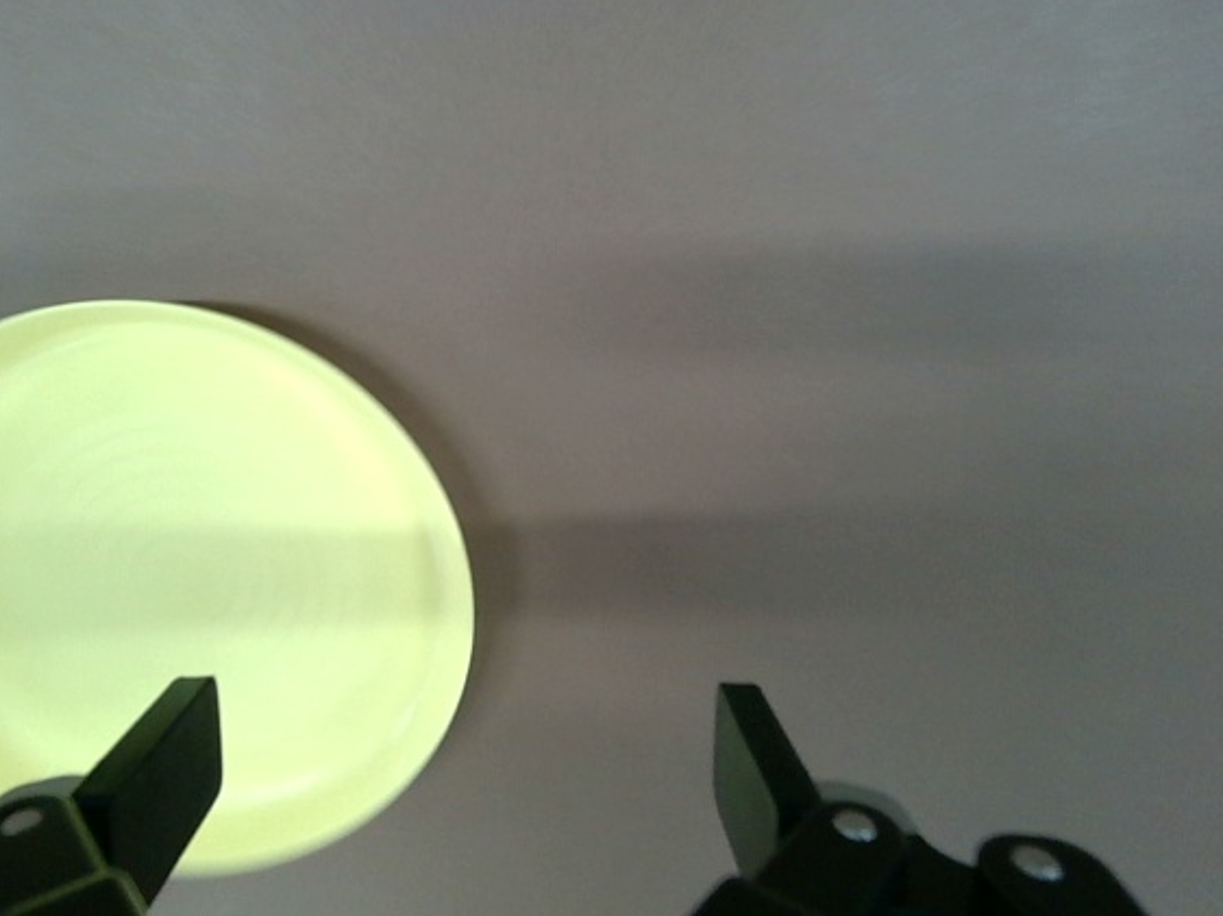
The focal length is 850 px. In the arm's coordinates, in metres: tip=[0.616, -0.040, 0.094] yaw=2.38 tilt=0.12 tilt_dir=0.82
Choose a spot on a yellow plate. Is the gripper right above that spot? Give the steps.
Yellow plate: at (107, 501)
Spot straight below the gripper: (492, 522)
Error right in the picture ≈ -0.113 m
Error up in the picture ≈ 0.011 m
Picture right, in the arm's axes = (cos(yaw), sin(yaw)) = (cos(2.38), sin(2.38)) = (-0.724, 0.690)
Picture up, in the arm's axes = (-sin(yaw), cos(yaw)) = (-0.690, -0.724)
Move = error right · picture right + error up · picture up = -0.113 · (-0.724, 0.690) + 0.011 · (-0.690, -0.724) = (0.074, -0.086) m
New position = tip + move = (0.616, -0.040) + (0.074, -0.086) = (0.690, -0.126) m
Length of the move = √(0.074² + (-0.086)²) = 0.113 m
Lined up (within 0.02 m)? 0.113 ≥ 0.02, so no
